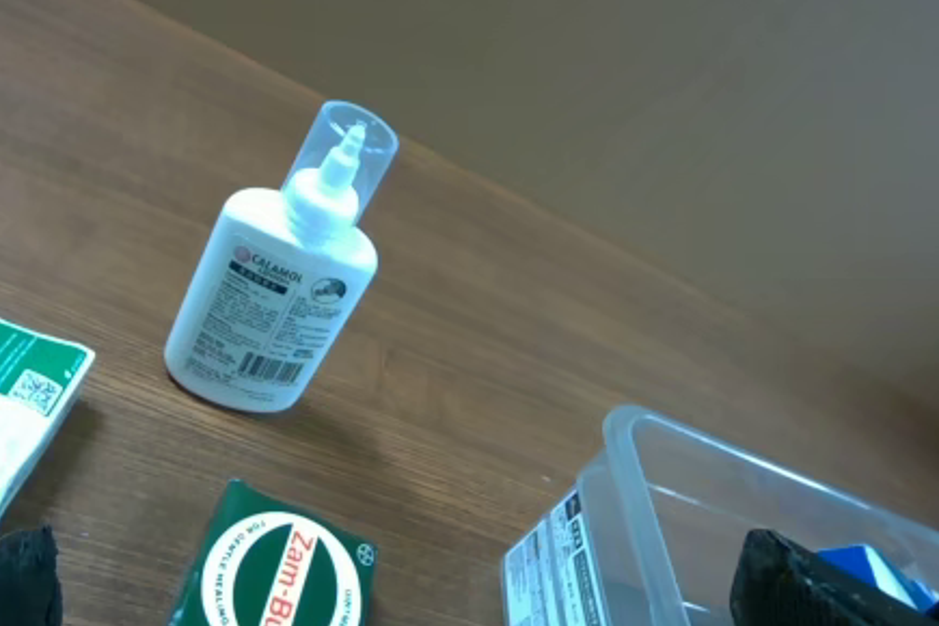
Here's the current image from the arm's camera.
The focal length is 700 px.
**Tapping the green packet at (x=277, y=583) on its right edge sends it which way, toward the centre or away from the centre of the image?**
away from the centre

**Suppose the small white bottle at (x=286, y=268) gets bumped rightward in the photo. Does that move it toward the centre?**
yes

**After a quarter turn clockwise of the image, which of the small white bottle at (x=286, y=268) or the green packet at (x=277, y=583) lies closer to the right edge?**
the small white bottle

**If y counts upward from the bottom of the image, does min(y of the small white bottle at (x=286, y=268), y of the green packet at (x=277, y=583)) equal the y of the small white bottle at (x=286, y=268)?**
no

